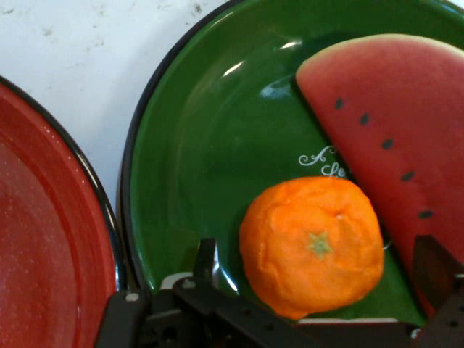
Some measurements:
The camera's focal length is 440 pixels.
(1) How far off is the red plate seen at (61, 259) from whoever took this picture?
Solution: 20.1 centimeters
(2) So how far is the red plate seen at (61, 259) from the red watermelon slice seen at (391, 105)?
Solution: 17.1 centimeters
